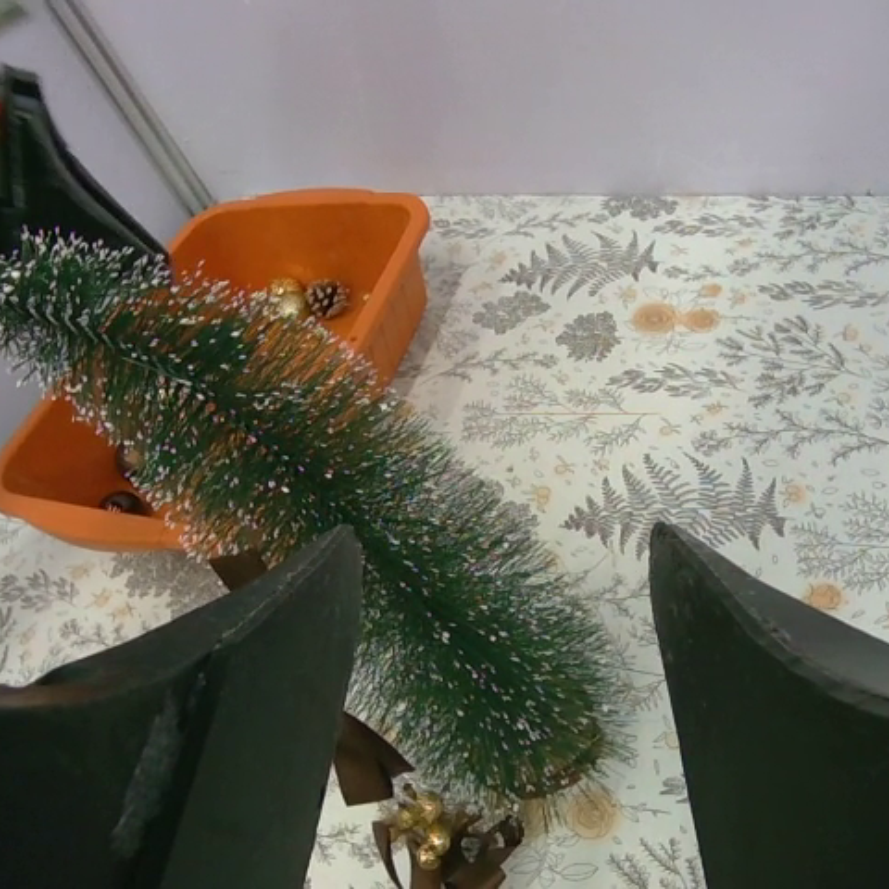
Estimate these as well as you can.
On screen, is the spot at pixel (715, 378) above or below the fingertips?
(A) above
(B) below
(A) above
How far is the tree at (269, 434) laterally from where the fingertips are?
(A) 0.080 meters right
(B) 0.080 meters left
(B) 0.080 meters left
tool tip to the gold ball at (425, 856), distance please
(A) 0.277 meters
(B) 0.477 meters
(A) 0.277 meters
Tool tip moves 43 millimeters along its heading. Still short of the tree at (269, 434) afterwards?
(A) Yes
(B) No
(A) Yes
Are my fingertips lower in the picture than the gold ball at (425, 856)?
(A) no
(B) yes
(A) no
